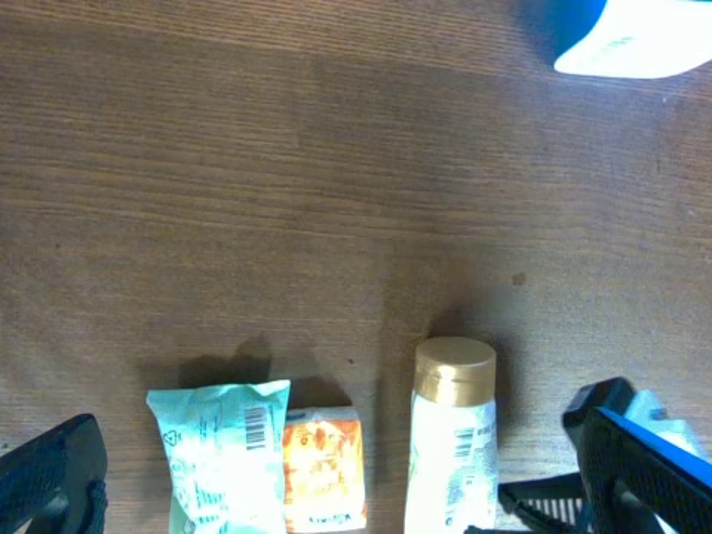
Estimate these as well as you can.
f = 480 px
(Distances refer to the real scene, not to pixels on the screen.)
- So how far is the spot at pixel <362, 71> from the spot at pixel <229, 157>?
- 3.7 inches.
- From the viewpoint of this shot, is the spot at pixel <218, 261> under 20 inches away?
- Yes.
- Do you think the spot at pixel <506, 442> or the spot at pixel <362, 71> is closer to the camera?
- The spot at pixel <362, 71>.
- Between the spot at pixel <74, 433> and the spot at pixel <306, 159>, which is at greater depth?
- The spot at pixel <306, 159>.
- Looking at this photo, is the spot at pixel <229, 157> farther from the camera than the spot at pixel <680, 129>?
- No.
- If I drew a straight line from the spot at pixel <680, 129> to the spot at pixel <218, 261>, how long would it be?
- 12.4 inches.
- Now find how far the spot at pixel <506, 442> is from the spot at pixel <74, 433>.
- 12.4 inches.
